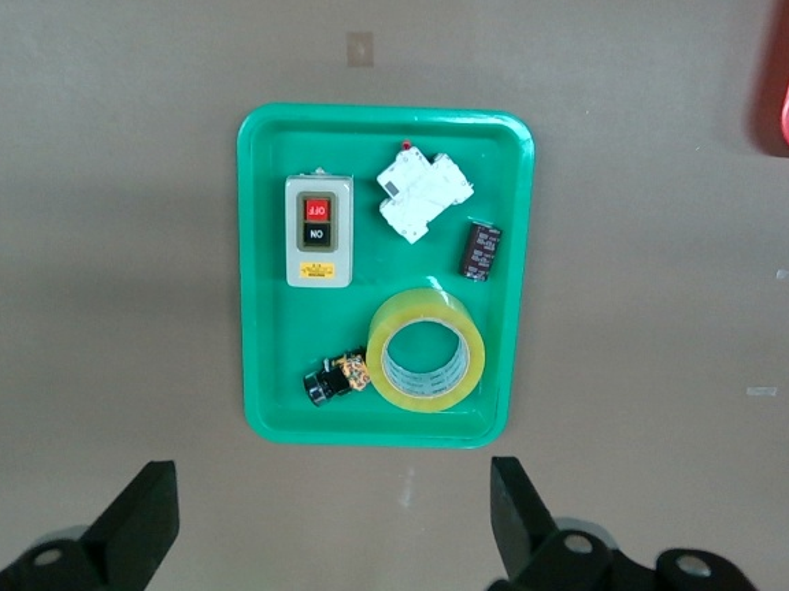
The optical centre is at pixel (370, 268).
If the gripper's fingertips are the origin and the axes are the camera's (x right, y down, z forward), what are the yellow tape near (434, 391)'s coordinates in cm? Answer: (7.3, 5.7, 34.9)
